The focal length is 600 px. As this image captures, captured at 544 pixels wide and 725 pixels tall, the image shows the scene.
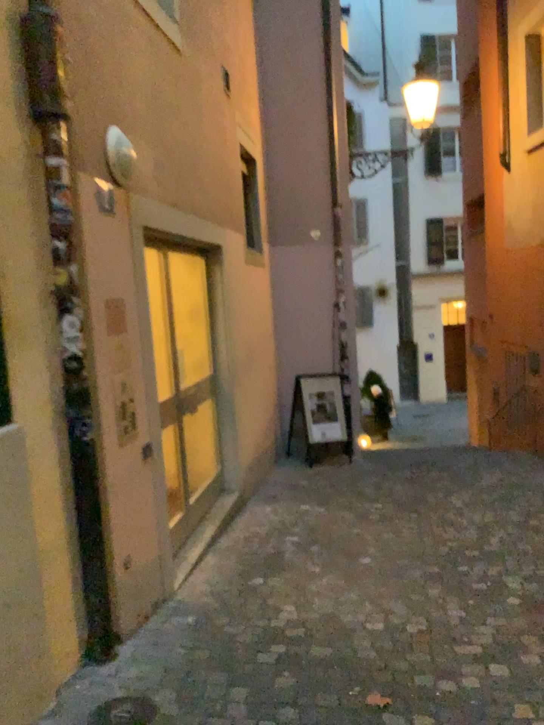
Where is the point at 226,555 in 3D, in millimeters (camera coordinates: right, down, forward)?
(-315, 1432, 4312)

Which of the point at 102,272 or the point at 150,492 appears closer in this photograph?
the point at 102,272

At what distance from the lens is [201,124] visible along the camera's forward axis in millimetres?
4805

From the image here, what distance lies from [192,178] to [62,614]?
3.19 m

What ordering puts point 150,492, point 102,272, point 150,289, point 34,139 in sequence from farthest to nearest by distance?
1. point 150,289
2. point 150,492
3. point 102,272
4. point 34,139

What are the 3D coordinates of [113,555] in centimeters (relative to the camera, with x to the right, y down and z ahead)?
(-77, 98, 295)

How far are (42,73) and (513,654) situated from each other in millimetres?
3243

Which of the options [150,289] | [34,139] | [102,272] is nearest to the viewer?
[34,139]

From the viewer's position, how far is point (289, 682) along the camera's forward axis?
8.30 ft

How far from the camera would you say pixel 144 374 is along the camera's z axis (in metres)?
3.45

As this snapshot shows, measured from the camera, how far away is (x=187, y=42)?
4.50 m

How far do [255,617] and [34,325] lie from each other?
6.31 ft

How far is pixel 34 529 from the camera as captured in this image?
2.37 meters

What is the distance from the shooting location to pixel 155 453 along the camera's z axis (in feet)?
11.7

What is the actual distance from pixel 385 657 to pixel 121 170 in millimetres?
2648

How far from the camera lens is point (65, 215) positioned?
2680mm

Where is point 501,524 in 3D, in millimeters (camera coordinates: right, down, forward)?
(1820, 1337, 4766)

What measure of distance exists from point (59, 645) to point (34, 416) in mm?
973

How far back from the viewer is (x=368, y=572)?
12.7 feet

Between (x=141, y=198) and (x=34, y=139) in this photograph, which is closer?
(x=34, y=139)

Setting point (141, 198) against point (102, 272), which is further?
point (141, 198)

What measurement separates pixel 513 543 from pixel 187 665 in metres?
2.62

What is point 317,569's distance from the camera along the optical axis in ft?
13.0
